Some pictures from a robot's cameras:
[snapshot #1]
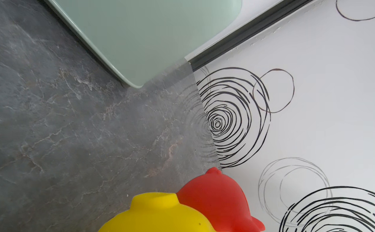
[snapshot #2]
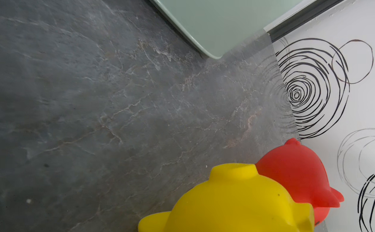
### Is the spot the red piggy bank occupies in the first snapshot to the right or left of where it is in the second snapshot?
Left.

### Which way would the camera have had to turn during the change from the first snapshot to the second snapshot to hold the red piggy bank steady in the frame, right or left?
Right.

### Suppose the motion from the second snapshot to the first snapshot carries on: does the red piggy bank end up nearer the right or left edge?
Left.

